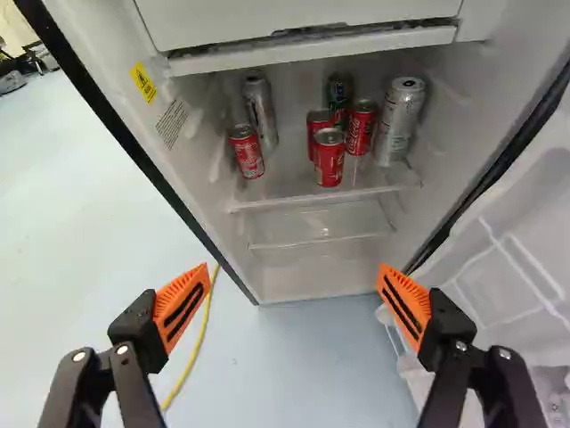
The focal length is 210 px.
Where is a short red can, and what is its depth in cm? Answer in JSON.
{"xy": [365, 109], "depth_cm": 42.7}
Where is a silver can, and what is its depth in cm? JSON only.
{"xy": [404, 98], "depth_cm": 35.3}
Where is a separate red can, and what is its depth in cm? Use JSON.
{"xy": [242, 137], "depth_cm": 39.9}
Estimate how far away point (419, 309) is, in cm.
12.4
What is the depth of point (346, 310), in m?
0.656
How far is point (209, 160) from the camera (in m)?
0.370
